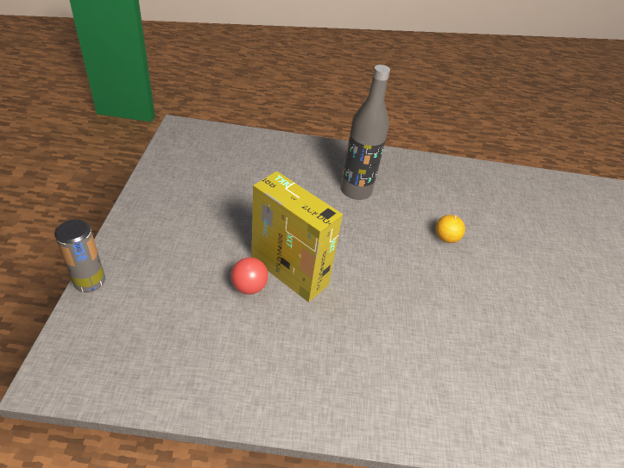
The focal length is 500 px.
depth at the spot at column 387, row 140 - 2.85m
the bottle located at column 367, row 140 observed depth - 1.00m
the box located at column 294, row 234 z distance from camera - 0.83m
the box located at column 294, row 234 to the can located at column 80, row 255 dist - 0.35m
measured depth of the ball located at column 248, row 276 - 0.86m
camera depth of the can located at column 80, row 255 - 0.81m
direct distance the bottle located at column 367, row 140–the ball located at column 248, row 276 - 0.37m
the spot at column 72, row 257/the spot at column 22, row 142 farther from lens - the spot at column 22, row 142
